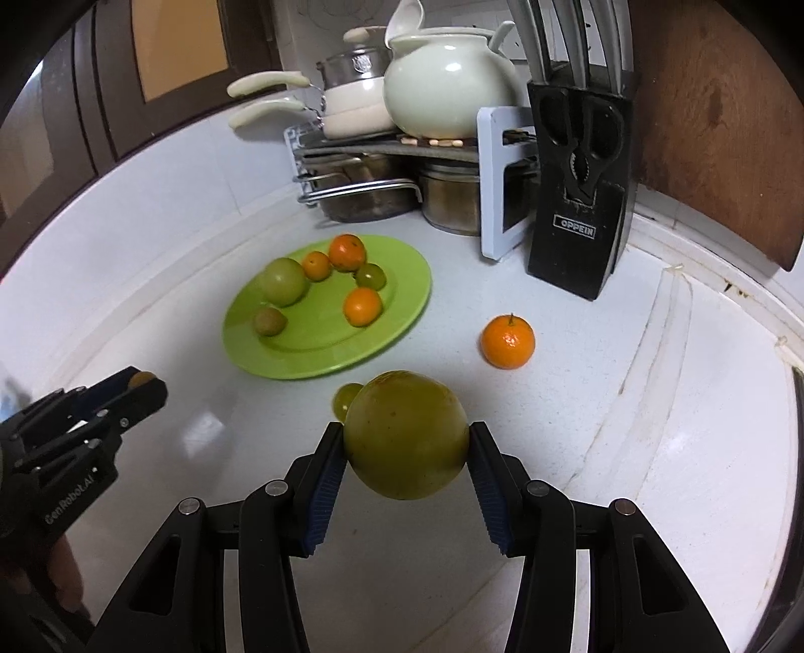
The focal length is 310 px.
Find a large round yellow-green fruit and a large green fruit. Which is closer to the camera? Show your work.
Large round yellow-green fruit: at (406, 429), depth ~ 9.5 cm
Large green fruit: at (283, 280), depth ~ 28.8 cm
Depths: 9.5 < 28.8
Answer: large round yellow-green fruit
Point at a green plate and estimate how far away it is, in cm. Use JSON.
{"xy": [316, 343], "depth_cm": 26.8}
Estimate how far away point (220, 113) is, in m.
0.335
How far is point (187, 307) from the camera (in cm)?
36.8
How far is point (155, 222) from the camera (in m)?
0.355
